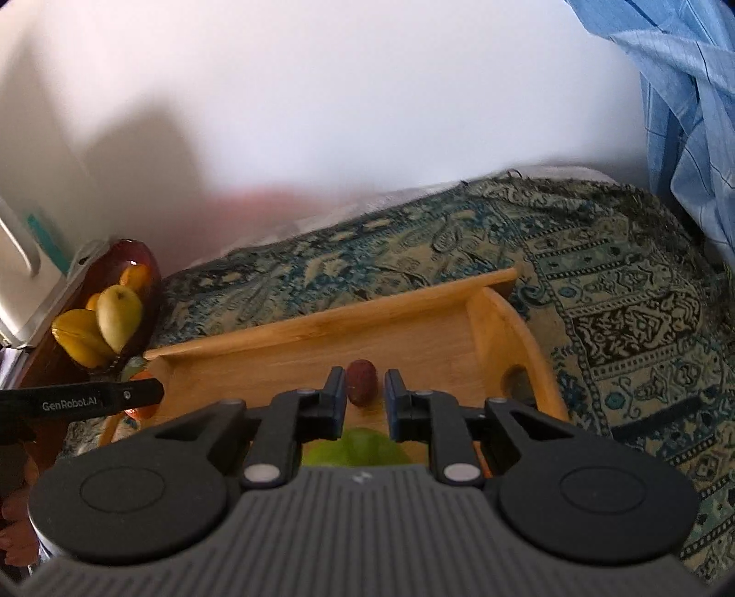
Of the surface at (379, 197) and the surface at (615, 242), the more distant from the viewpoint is the surface at (379, 197).
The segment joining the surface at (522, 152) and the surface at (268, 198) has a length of 40 cm.
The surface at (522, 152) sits 44 cm from the camera.
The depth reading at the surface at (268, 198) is 53 cm.
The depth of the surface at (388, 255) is 36 cm.
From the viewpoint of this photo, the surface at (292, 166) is 49 cm away.
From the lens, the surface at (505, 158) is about 45 cm away.
